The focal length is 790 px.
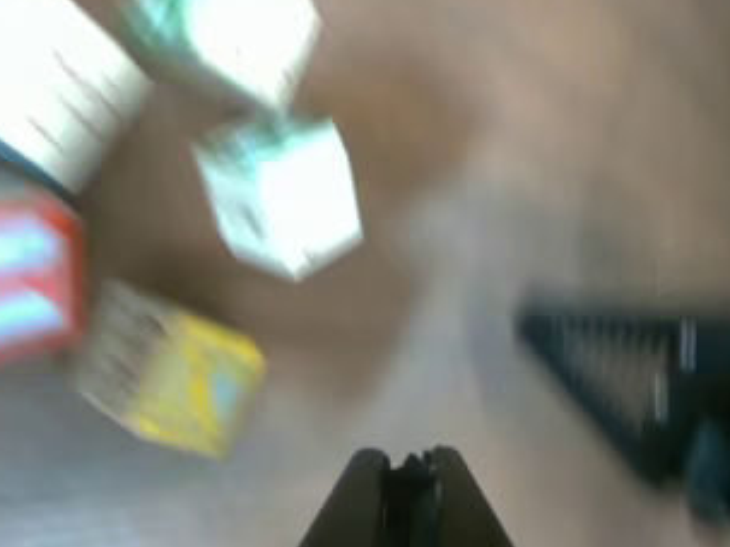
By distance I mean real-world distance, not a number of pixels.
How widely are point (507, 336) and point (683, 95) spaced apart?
20.3 cm

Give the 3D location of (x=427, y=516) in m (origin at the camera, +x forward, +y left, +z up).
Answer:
(0.079, -0.006, -0.024)

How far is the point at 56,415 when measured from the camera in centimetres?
20.6

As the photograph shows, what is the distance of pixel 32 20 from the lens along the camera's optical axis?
0.141 m

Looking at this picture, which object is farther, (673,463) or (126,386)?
(673,463)

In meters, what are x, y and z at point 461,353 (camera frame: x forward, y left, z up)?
(0.346, -0.043, -0.035)

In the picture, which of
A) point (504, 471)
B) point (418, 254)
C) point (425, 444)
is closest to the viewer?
point (418, 254)

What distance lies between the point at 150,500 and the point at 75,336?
6.3 cm

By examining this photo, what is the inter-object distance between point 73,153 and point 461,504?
13.9 centimetres

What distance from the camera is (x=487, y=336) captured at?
36.1 centimetres

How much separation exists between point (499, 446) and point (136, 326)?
0.825 ft

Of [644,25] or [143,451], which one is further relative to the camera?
[644,25]

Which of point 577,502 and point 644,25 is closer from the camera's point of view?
point 644,25

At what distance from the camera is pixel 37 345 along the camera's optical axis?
19.5cm

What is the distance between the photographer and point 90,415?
0.700ft

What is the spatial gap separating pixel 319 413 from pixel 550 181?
0.523ft

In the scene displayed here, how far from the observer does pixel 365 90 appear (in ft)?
0.828

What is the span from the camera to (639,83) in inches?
15.95

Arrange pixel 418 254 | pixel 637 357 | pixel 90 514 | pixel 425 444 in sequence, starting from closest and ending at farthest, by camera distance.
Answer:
pixel 90 514 < pixel 637 357 < pixel 418 254 < pixel 425 444

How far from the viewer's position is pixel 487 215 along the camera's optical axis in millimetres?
331

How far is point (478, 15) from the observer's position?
0.284 meters

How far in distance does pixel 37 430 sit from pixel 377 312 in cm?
12.6

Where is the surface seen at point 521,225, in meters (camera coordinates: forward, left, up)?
(0.354, -0.072, 0.022)
